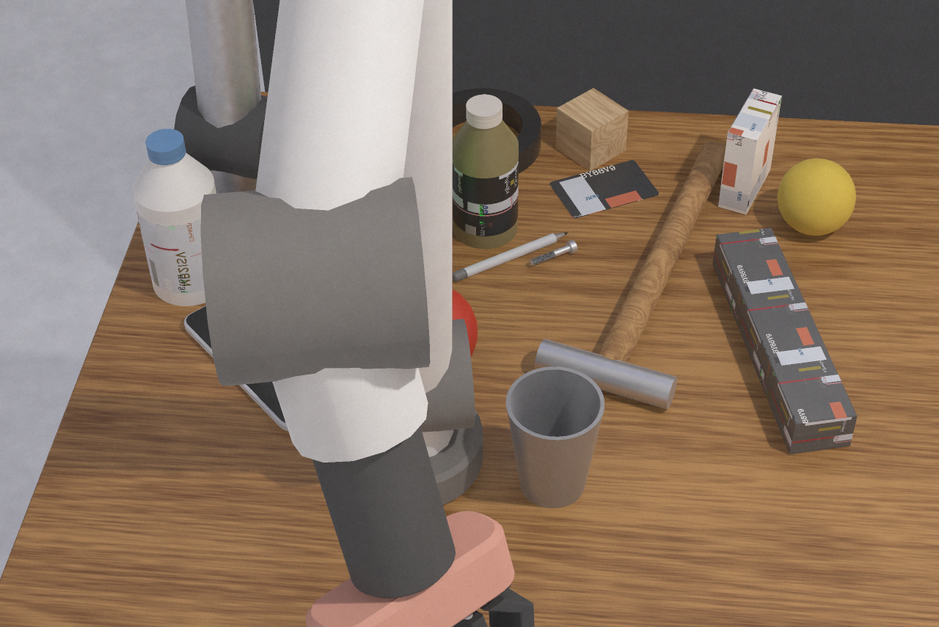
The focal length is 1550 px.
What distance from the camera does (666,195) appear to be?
139.8cm

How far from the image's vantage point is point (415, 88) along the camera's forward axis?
0.81 m

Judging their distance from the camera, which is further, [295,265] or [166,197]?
[166,197]

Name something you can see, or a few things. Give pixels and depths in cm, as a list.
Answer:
- cube [591,129]: 139.3 cm

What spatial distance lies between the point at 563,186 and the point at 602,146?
53 mm

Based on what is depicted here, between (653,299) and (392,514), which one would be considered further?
(653,299)

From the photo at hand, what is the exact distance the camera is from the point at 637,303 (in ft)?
4.14

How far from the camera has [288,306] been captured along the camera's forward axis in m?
0.61

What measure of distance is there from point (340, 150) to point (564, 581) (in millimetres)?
556

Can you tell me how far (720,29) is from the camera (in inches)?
69.83

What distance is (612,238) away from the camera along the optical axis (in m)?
1.36

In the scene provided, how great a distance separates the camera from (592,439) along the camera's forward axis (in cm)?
109.7

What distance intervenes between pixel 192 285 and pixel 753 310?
462mm

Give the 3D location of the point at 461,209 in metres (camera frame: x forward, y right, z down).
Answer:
(1.330, -0.007, -0.089)

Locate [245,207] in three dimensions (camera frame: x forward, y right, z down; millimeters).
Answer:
(620, -90, -42)

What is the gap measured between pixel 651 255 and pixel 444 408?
0.30m

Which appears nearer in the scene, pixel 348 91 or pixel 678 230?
pixel 348 91

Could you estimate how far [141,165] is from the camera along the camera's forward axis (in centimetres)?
285.4
